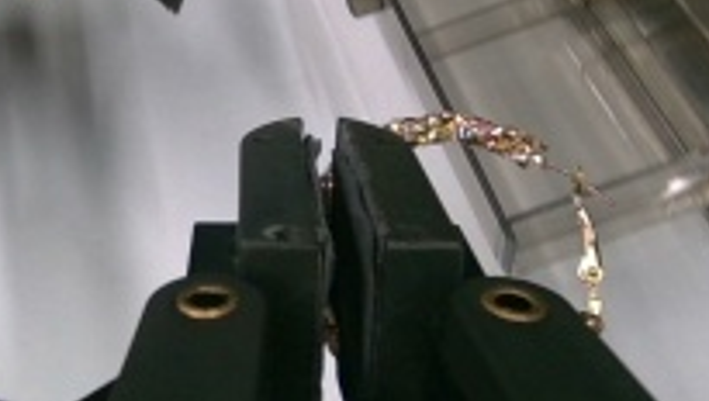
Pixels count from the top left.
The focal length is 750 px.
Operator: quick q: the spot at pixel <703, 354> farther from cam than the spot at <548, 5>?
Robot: Nope
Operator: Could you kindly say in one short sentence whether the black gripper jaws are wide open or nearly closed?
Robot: The black gripper jaws are nearly closed.
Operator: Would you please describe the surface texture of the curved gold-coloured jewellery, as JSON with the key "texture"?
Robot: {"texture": "bumpy and sparkly"}
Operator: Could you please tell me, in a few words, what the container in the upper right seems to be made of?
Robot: Clear plastic
